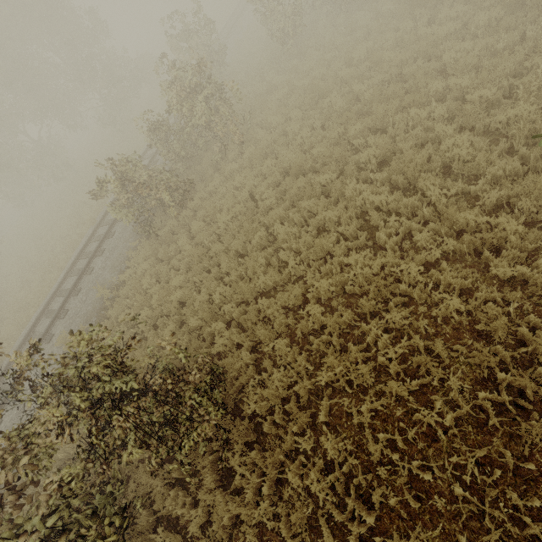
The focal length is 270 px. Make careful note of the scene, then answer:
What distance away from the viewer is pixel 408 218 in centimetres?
670

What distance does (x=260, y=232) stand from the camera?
27.2ft

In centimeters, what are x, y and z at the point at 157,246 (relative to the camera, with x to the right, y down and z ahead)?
(-481, -106, 1154)

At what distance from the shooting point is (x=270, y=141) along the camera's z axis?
11.1m

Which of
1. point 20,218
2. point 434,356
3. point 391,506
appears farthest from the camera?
point 20,218

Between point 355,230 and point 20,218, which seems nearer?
point 355,230

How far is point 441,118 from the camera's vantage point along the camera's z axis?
7527mm

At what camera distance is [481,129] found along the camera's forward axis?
676 cm

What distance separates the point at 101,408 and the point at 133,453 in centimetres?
93

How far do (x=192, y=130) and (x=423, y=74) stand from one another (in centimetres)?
940

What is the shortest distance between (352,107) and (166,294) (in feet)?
30.7

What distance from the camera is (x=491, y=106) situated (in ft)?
23.2

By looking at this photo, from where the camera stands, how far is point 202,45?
1589 centimetres

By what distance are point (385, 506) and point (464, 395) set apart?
7.15ft

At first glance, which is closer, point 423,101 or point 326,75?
point 423,101

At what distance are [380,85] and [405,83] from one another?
0.81 metres

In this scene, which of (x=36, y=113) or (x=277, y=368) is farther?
(x=36, y=113)

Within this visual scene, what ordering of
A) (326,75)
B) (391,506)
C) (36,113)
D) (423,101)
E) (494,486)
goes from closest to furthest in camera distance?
(494,486) < (391,506) < (423,101) < (326,75) < (36,113)

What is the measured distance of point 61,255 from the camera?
16.4 meters

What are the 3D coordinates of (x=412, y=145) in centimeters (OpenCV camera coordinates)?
(394, -350, 754)

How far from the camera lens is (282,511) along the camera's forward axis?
16.1 ft

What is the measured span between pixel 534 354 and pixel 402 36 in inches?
491

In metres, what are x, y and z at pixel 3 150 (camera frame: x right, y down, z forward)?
(-19.92, -9.00, 20.20)
